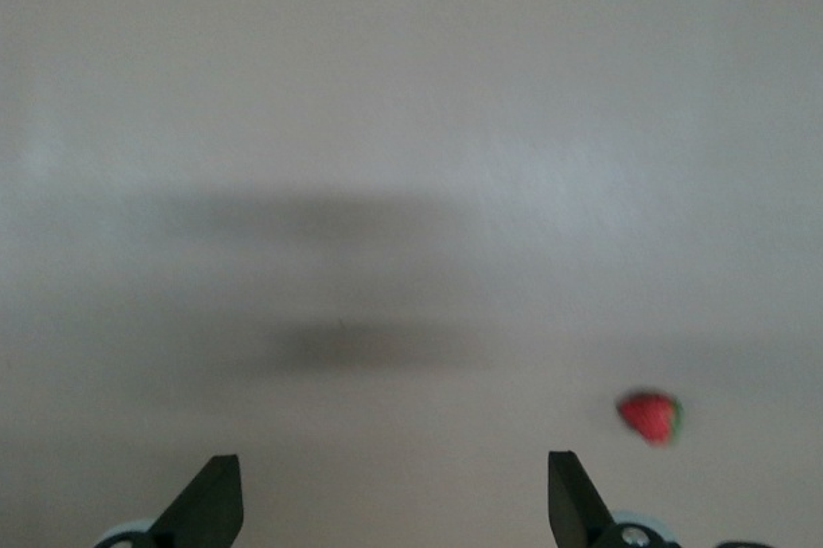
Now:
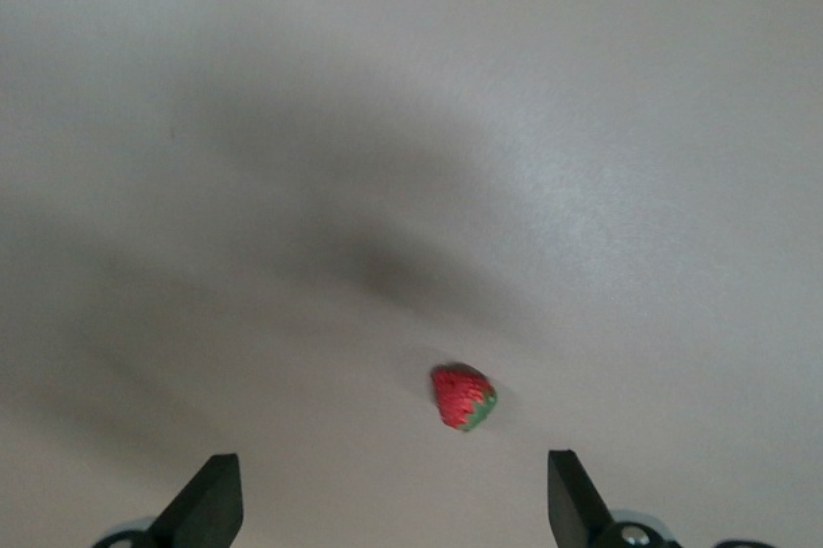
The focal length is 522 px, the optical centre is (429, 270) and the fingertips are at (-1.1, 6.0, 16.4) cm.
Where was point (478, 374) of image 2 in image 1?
[655, 392]
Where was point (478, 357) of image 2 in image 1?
[647, 379]
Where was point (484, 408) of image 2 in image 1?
[677, 419]
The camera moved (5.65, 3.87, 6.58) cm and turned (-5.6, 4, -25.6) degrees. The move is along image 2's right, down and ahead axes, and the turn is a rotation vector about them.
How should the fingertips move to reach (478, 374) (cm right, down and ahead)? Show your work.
In image 1: (655, 392)
Lens distortion: small
Without the rotation = (655, 392) rotated by (5.6, -4, 25.6) degrees = (549, 412)
Parallax in x = 549 − 478 = 71 px
Pixels from centre = 549 − 429 = 120 px
Depth = (focal length × move right − pixels from centre × move ahead) ÷ parallax = (522 × 5.65 − 120 × 6.58) ÷ 71 = (2949.3 − 789.6) ÷ 71 = 2159.7 ÷ 71 = 30.4 cm
Right of the camera = (x − centre x) × depth ÷ focal length = (478 − 429) × 30.4 ÷ 522 = 2.9 cm
Down from the camera = (y − centre y) × depth ÷ focal length = (374 − 270) × 30.4 ÷ 522 = 6.1 cm
From the fingertips = (right, down, depth) − fingertips = (2.9, 6.1, 30.4) − (-1.1, 6.0, 16.4) = (4.0, 0.1, 14.0) cm
Would the fingertips close on that exact spot? no
